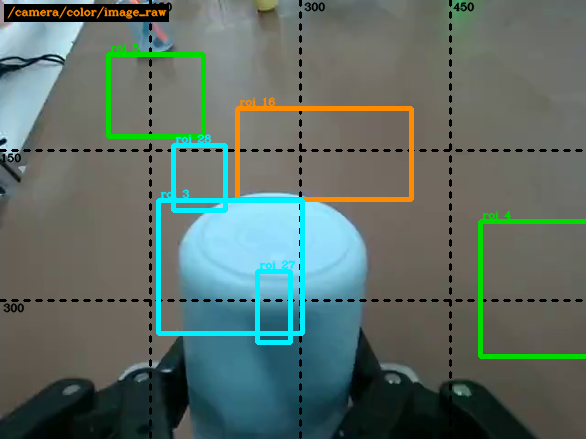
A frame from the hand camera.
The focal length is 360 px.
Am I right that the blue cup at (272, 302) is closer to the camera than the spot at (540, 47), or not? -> Yes.
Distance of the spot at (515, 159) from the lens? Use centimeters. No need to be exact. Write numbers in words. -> Forty-six centimetres.
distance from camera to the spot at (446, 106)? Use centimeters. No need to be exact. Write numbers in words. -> Fifty-five centimetres.
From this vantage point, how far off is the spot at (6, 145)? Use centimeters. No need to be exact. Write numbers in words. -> Sixty-one centimetres.
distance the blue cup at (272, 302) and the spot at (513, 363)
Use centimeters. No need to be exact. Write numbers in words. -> Thirty-two centimetres.
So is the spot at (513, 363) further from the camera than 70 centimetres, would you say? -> No.
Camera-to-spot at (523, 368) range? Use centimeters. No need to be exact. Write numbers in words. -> Thirty-one centimetres.
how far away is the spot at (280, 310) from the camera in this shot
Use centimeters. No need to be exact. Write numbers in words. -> Nine centimetres.
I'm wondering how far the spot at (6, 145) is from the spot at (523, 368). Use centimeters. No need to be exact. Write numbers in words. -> Eighty-one centimetres.
